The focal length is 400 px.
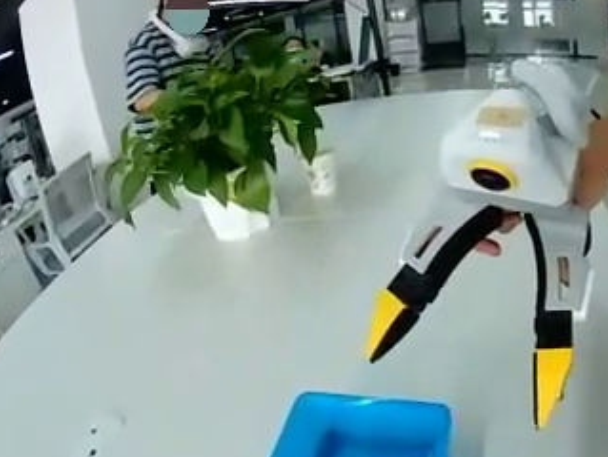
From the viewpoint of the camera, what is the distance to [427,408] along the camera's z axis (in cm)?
25.0

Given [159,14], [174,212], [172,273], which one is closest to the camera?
[172,273]

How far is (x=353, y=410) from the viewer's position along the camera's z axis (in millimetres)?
284

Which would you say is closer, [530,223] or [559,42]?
[530,223]

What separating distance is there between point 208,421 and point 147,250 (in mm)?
543

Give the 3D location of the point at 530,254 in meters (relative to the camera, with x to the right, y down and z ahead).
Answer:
(0.286, 0.028, 0.453)

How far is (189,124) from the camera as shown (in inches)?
23.17

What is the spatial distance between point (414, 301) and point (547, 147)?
0.422ft

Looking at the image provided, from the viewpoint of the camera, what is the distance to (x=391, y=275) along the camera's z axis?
0.499 meters

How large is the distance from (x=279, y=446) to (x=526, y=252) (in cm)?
38.8

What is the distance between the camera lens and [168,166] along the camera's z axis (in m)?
0.611

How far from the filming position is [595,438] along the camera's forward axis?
0.713 feet

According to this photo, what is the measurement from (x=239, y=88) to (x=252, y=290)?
306 mm

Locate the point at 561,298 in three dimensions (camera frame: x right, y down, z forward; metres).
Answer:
(0.146, 0.038, 0.194)

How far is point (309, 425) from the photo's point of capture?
29.6 centimetres

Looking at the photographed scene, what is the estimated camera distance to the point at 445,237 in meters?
0.247

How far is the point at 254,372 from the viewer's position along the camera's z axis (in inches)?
16.37

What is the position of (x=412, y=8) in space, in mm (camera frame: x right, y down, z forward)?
(1364, -3378, 5311)

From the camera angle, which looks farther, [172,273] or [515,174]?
[172,273]

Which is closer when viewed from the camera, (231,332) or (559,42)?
(231,332)

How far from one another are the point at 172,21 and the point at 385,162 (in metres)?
1.118

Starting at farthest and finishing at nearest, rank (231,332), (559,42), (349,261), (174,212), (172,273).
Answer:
(559,42) > (174,212) > (172,273) > (349,261) > (231,332)

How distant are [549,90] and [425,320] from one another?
29.4 centimetres
